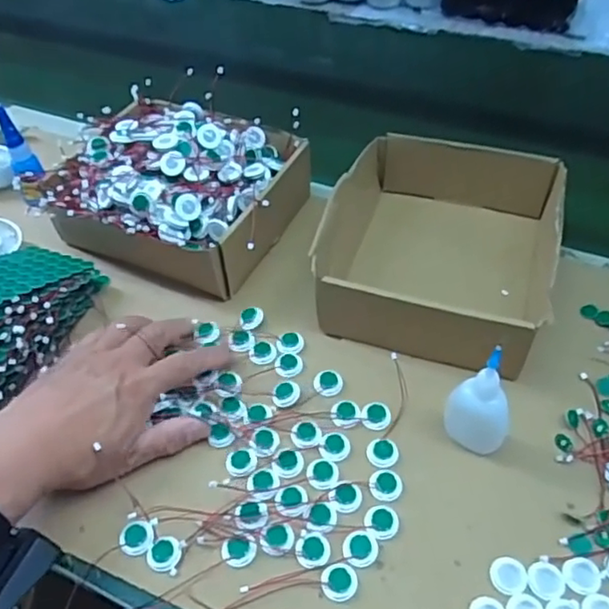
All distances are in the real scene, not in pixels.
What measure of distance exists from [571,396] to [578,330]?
0.067 m

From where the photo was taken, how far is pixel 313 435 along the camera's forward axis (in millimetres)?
464

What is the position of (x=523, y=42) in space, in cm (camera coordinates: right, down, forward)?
(31.1, -37.3, 86.8)

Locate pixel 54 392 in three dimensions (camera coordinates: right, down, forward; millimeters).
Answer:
(-181, 63, 442)

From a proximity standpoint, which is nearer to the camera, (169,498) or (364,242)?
(169,498)

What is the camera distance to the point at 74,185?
0.575m

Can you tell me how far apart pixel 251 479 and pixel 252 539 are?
0.141 feet

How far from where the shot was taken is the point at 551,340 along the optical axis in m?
0.516

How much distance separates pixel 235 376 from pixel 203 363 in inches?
1.12

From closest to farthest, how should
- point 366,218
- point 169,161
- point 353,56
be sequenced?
point 169,161 → point 366,218 → point 353,56

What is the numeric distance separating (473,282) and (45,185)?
0.417 m

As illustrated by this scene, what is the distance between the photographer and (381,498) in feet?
1.417

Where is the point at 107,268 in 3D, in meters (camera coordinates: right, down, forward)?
(-0.194, -0.035, 0.601)

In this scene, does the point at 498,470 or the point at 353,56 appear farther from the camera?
the point at 353,56

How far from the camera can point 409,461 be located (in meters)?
0.451

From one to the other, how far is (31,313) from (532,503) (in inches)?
16.21

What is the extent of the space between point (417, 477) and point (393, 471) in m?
0.018

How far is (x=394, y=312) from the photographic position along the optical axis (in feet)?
1.579

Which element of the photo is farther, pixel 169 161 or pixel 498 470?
pixel 169 161

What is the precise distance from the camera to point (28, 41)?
128.8 cm

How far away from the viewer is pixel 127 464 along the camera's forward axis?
0.443 meters

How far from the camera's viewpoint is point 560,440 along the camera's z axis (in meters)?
0.448

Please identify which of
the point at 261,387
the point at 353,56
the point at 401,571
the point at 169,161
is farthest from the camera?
the point at 353,56
